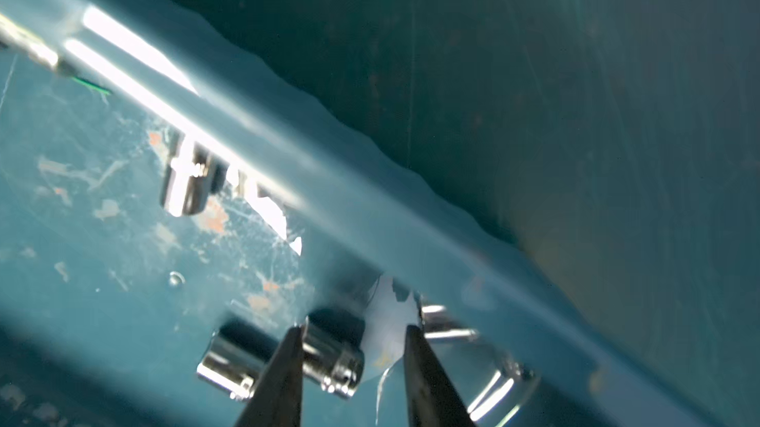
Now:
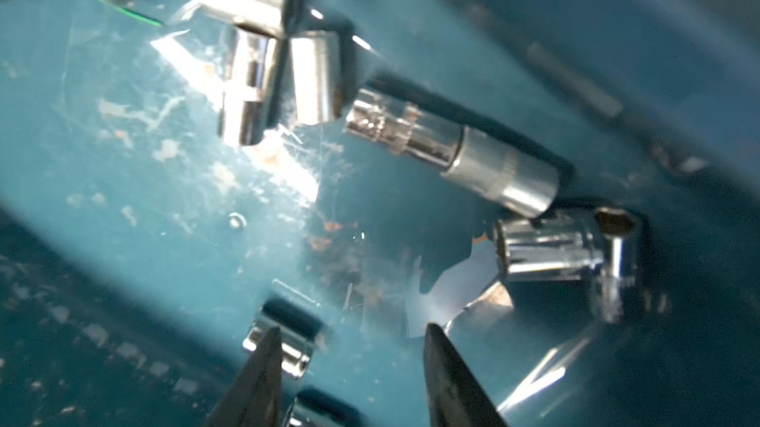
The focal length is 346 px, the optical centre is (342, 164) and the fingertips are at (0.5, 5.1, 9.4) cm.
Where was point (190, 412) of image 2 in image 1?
out of view
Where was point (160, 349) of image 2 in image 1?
[84, 410]
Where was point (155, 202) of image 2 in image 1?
[91, 259]
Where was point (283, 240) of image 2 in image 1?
[221, 298]
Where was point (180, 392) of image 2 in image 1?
out of view
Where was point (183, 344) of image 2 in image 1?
[110, 403]
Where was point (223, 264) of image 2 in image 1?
[158, 320]
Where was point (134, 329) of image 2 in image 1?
[56, 389]
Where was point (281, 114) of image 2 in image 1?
[224, 182]
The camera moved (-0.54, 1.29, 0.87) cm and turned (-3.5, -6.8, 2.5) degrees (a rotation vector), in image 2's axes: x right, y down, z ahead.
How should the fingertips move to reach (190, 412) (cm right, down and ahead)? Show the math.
Same point in image 1: out of view, so can't triangulate
Estimated depth ~ 10.8 cm
Right of the camera ~ -4.8 cm
Down from the camera ~ 7.3 cm
From the fingertips = (right, down, depth) - fingertips = (-4.8, 7.3, 10.8) - (0.5, 5.1, 9.4) = (-5.3, 2.2, 1.4) cm
Is that point where the fingertips would close? no
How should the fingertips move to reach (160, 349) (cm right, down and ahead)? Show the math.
Same point in image 1: (84, 410)
Lens distortion: small, but non-square pixels can throw off triangulation
Estimated depth ~ 11.6 cm
Right of the camera ~ -6.1 cm
Down from the camera ~ 5.8 cm
From the fingertips = (right, down, depth) - fingertips = (-6.1, 5.8, 11.6) - (0.5, 5.1, 9.4) = (-6.6, 0.7, 2.2) cm
Is that point where the fingertips would close? no
